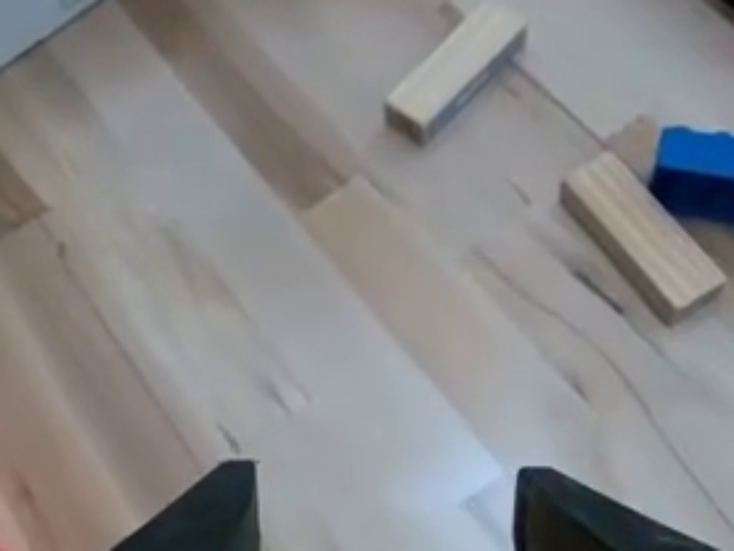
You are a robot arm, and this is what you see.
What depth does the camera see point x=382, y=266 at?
383 millimetres
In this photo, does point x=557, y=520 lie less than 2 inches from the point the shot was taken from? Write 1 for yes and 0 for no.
0
